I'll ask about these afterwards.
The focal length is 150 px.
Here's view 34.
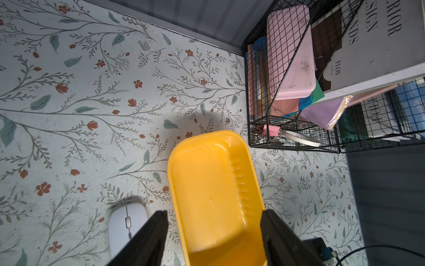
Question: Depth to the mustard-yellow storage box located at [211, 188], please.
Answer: Roughly 30.8 cm.

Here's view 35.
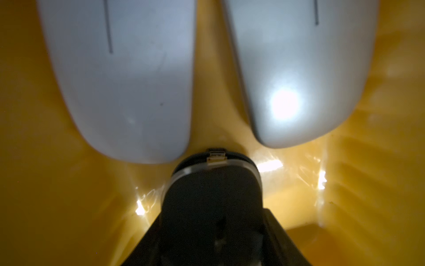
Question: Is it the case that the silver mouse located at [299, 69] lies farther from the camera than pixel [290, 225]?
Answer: no

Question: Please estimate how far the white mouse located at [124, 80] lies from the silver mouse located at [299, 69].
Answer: About 6.9 cm.

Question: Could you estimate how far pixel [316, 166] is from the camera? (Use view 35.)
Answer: 10.8 cm or so.

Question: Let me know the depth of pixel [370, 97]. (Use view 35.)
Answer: 7.6 cm or so.

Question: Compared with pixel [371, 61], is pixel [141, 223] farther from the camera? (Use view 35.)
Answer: yes

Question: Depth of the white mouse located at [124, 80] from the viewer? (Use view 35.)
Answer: Approximately 5.8 cm.

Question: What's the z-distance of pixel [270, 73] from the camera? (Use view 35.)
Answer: The depth is 5.9 cm.

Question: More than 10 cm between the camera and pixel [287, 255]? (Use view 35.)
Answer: no

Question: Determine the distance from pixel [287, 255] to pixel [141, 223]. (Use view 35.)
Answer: Around 10.0 cm, point to point.

